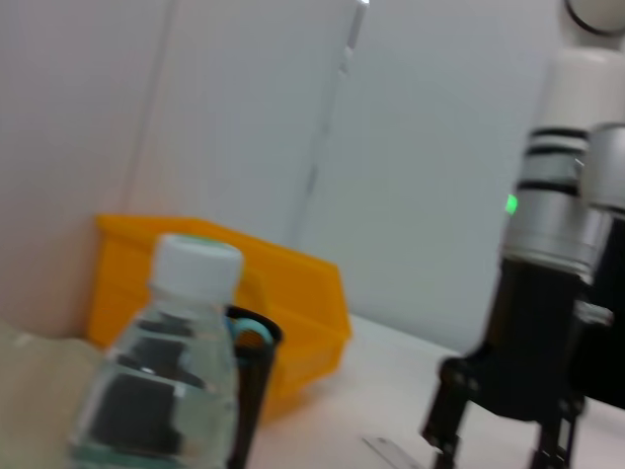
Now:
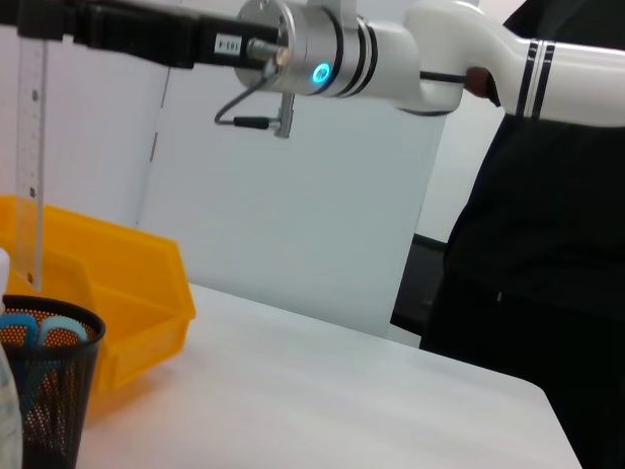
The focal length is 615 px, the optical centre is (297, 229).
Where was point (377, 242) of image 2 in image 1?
hidden
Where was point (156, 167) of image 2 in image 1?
[313, 197]
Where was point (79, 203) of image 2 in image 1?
[246, 226]
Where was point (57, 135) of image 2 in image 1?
[233, 164]
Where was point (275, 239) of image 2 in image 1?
[425, 271]
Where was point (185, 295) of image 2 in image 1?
[343, 316]
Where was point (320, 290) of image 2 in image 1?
[470, 326]
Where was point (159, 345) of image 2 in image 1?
[319, 361]
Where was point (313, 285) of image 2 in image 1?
[463, 320]
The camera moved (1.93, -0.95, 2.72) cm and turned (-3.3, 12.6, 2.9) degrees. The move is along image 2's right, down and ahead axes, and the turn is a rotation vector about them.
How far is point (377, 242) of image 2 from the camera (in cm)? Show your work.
In image 1: hidden, so can't triangulate
Depth ≈ 88.0 cm
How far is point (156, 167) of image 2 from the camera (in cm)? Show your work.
In image 1: (313, 197)
Lens distortion: small
Corrected for the turn = (313, 197) rotated by (3.3, -12.6, -2.9) degrees = (173, 163)
Parallax in x = 173 - 156 = 17 px
Pixels from centre = 173 - 297 = -124 px
Depth = (focal length · move right - pixels from centre · move ahead) / parallax = (615 · 1.93 - (-124) · 2.72) / 17 = (1186.95 - (-337.28)) / 17 = 1524.23 / 17 = 89.7 cm
